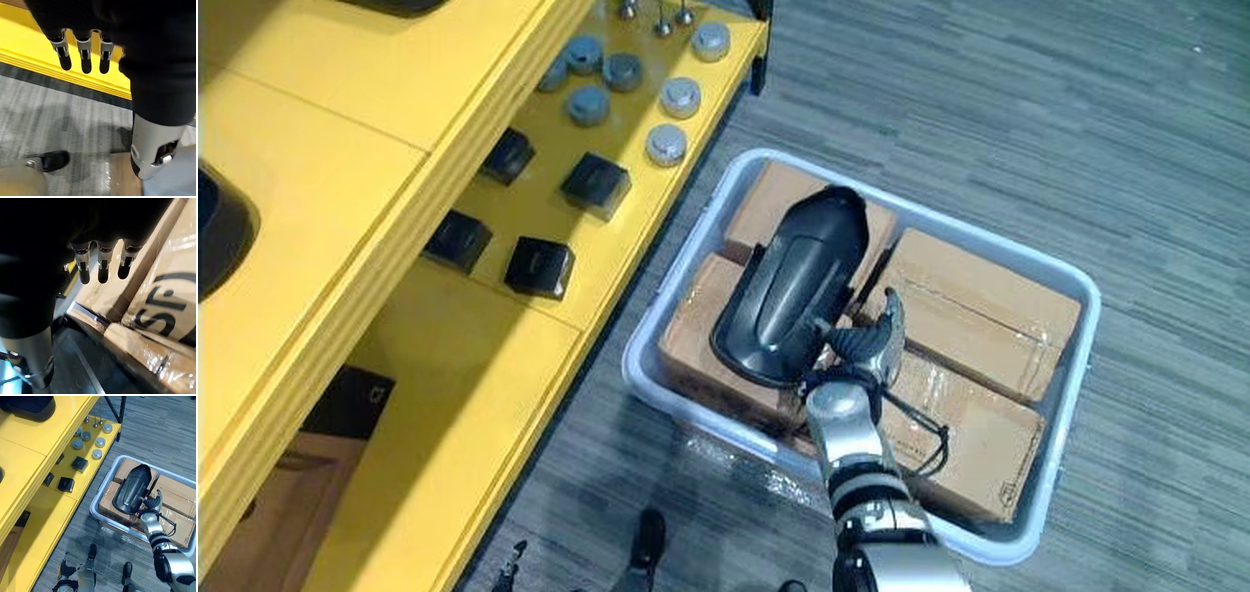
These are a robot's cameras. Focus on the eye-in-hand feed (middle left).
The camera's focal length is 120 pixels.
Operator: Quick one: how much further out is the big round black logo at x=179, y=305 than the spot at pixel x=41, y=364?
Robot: That's about 3.2 cm.
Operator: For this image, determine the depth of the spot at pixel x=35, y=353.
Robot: Approximately 8.8 cm.
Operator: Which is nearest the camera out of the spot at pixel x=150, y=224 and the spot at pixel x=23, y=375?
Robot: The spot at pixel x=150, y=224 sits closer.
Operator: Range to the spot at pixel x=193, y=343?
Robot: Somewhere near 10.6 cm.
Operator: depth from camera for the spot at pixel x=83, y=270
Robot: That's 14.0 cm.
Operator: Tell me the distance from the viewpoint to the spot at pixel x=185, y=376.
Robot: Depth: 8.7 cm.
